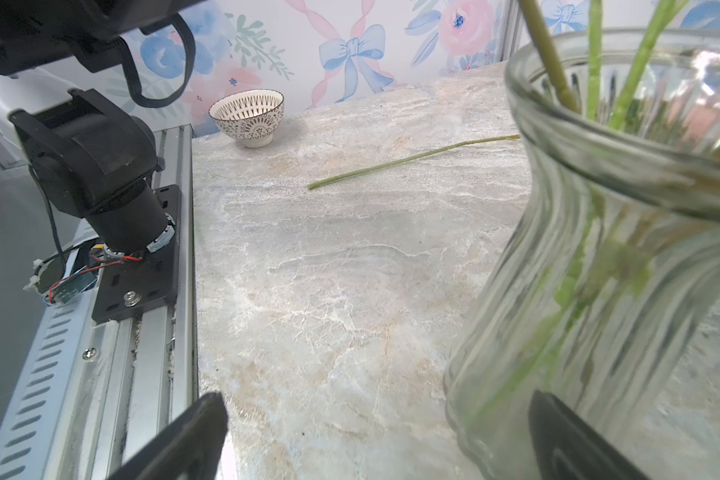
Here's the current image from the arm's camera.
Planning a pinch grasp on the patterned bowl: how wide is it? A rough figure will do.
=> Close to 11 cm.
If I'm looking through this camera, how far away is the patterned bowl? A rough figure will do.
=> It's roughly 55 cm from the lens.
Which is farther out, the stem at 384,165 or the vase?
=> The stem is further.
